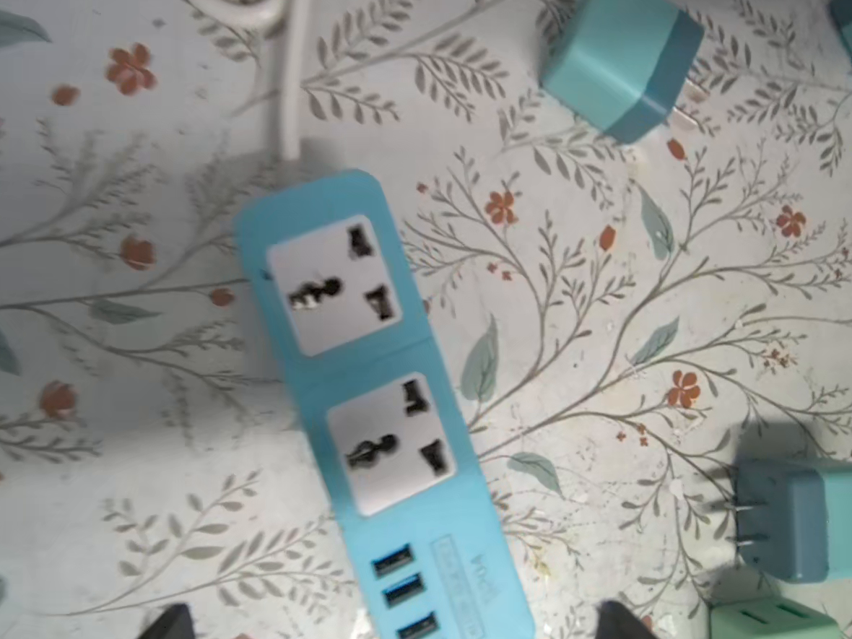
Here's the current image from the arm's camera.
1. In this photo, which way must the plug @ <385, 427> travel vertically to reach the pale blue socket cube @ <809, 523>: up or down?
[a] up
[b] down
b
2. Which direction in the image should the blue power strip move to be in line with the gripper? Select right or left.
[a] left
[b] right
b
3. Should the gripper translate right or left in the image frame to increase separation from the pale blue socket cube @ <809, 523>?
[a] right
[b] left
b
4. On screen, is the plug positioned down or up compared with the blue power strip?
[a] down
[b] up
a
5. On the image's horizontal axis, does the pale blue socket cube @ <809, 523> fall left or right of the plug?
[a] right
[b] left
a
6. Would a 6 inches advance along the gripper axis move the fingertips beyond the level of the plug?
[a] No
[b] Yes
b
